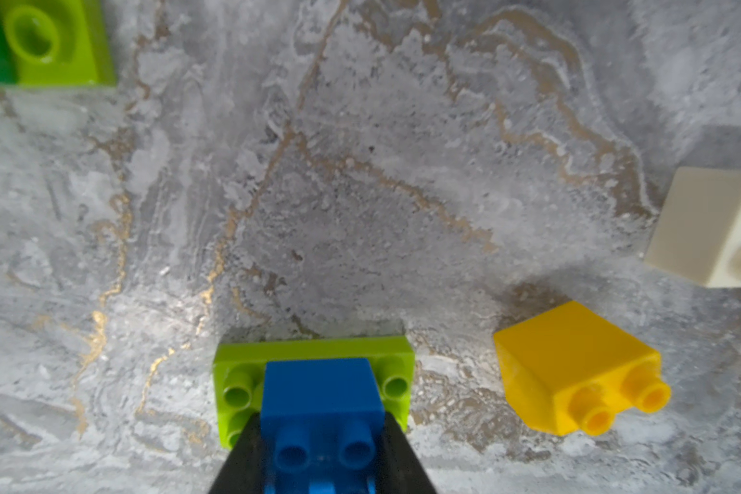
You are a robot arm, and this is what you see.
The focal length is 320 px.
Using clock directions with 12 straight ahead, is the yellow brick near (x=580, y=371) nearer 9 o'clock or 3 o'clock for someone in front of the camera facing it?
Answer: 9 o'clock
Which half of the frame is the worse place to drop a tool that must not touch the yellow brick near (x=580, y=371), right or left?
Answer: right
